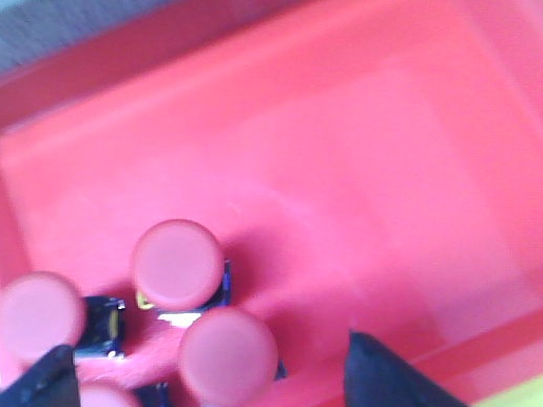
Along the tool's pointing axis, how far past the tip is the red button at 227,350? [cm]
7.1
What's the distance between the gripper's fingertips and the red tray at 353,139? [cm]
21.4
Measure the sideways offset of the red button at 227,350 from the jaws. [cm] Count left as positive.
-0.4
